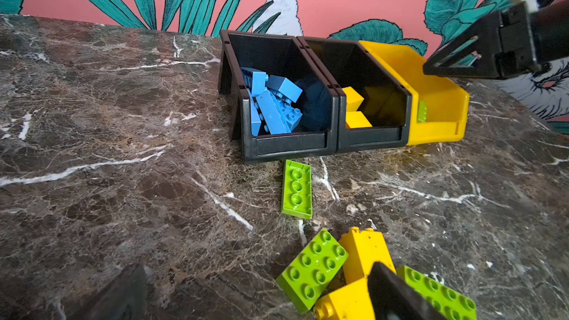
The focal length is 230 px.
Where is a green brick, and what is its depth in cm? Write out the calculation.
Location: (304, 279)
Opposite edges: (289, 297), (338, 244)
Apparent span = √((338 - 289)² + (297 - 244)²) = 72 px
Physical span ≈ 6.5 cm
Distance = focal length × physical span / apparent span = 230 × 6.5 / 72 = 20.8 cm
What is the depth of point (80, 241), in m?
0.195
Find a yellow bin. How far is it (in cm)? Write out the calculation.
Location: (444, 97)
Opposite edges: (403, 45), (448, 141)
Apparent span = √((448 - 403)² + (141 - 45)²) = 106 px
Physical span ≈ 18.6 cm
Distance = focal length × physical span / apparent span = 230 × 18.6 / 106 = 40.4 cm
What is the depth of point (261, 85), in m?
0.313
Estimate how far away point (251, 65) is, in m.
0.363
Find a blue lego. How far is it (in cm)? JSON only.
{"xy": [255, 77], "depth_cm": 30.7}
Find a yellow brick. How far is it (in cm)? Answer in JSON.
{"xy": [354, 98], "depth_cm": 35.8}
